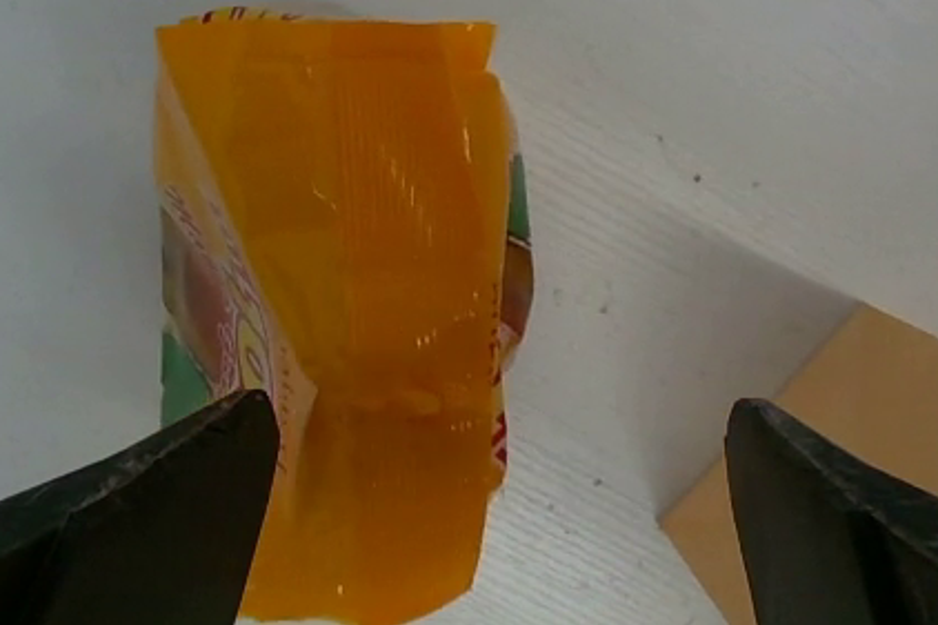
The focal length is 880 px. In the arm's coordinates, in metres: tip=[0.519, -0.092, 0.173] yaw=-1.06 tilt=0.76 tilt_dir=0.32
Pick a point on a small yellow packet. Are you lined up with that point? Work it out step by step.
Small yellow packet: pixel (350, 270)
Where the gripper would land if lowered vertically: (486, 396)
Gap right in the picture ≈ -0.024 m
Gap up in the picture ≈ 0.025 m
Picture right, in the arm's axes = (cos(yaw), sin(yaw)) = (cos(-1.06), sin(-1.06)) = (0.489, -0.872)
Picture up, in the arm's axes = (-sin(yaw), cos(yaw)) = (0.872, 0.489)
Move = gap right × picture right + gap up × picture up = -0.024 × (0.489, -0.872) + 0.025 × (0.872, 0.489) = (0.010, 0.033) m
New position = tip + move = (0.519, -0.092) + (0.010, 0.033) = (0.529, -0.059) m
Length of the move = √(0.010² + 0.033²) = 0.034 m
Lined up (within 0.02 m)? 0.034 ≥ 0.02, so no
